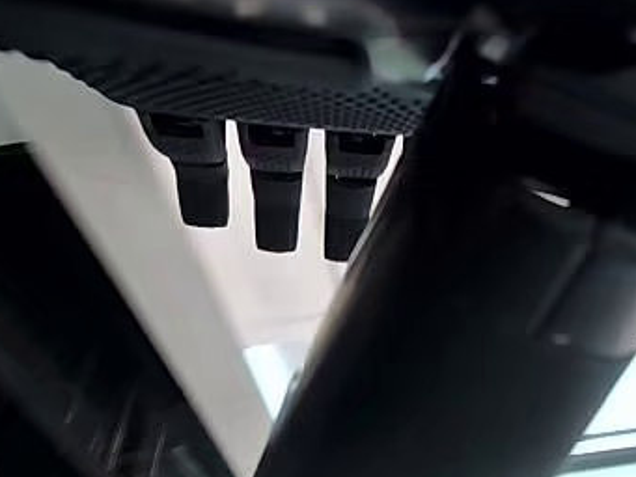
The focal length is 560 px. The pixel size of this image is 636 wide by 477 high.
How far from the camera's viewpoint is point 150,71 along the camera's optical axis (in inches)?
2.72

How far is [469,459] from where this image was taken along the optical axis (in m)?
0.066

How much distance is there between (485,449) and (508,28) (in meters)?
0.046

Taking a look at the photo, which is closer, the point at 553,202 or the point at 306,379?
the point at 553,202

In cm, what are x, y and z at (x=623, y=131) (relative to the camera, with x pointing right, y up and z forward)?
(2.9, 1.0, 5.2)

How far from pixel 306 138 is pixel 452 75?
0.074 m

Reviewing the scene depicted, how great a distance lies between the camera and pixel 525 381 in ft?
0.197

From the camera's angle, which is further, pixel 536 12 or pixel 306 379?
pixel 306 379

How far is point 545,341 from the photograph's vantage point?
5.8 centimetres

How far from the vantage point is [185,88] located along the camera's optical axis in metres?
0.074

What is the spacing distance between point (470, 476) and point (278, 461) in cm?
2.7

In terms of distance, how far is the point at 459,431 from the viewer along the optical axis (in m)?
0.064

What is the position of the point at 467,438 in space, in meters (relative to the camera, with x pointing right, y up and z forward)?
(0.018, -0.024, 0.064)

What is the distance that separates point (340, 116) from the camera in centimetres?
8.0

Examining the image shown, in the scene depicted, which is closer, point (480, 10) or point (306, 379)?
point (480, 10)

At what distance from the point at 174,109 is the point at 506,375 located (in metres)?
0.059

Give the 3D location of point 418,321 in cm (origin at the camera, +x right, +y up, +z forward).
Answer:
(1.1, -0.9, 6.1)

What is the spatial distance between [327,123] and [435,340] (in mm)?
38

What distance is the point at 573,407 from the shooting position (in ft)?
0.203

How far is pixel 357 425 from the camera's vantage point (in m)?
0.069
